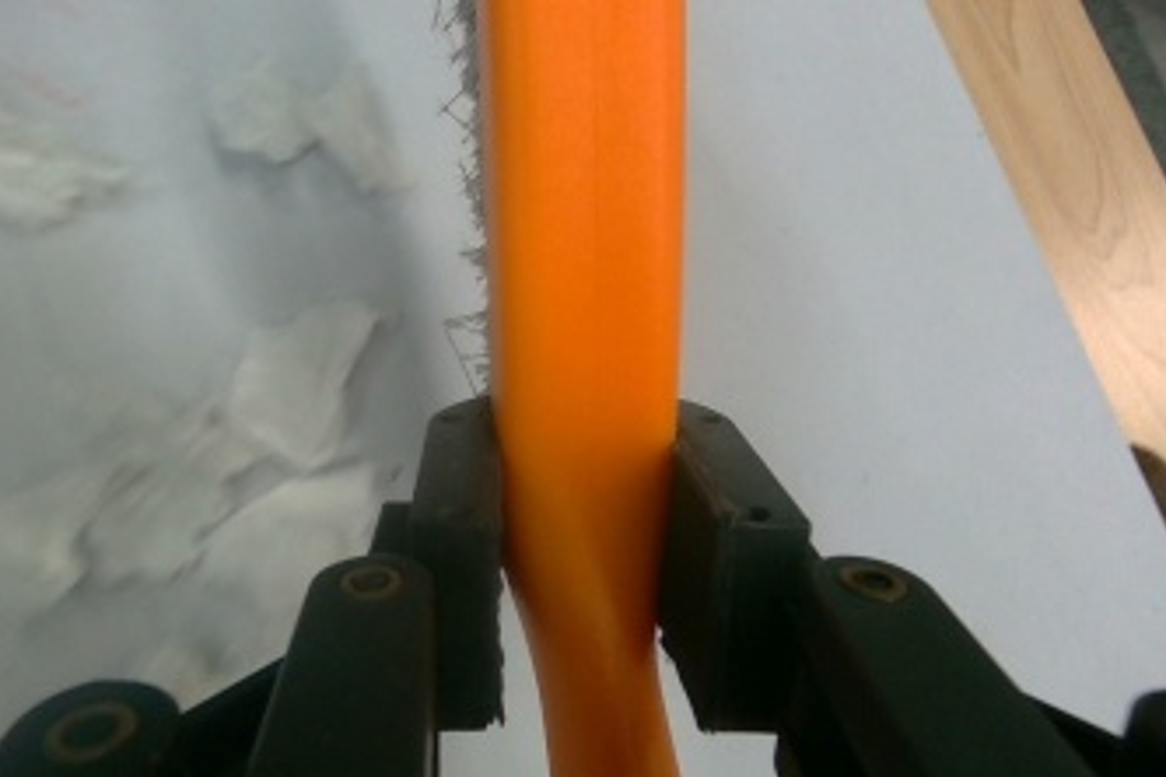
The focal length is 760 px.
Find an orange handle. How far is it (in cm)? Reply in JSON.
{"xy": [583, 68], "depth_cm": 7.8}
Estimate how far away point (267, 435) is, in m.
0.194
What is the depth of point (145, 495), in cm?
18.7
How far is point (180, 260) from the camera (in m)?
0.197
